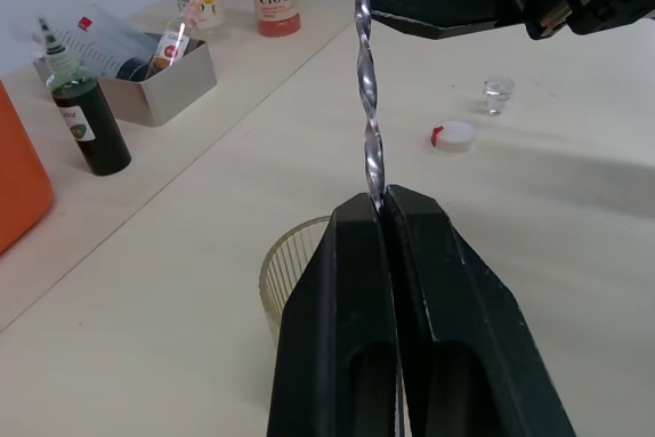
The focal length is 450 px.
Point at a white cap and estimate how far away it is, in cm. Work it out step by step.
Pixel: (451, 135)
Edges: (431, 136), (474, 136)
Apparent size = 474 - 431 = 43 px
Actual size ≈ 3.8 cm
Distance from the camera = focal length · actual size / apparent size = 450 · 3.8 / 43 = 39.8 cm
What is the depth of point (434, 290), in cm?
6.3
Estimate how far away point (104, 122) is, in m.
0.387
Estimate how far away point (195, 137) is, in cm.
45.0
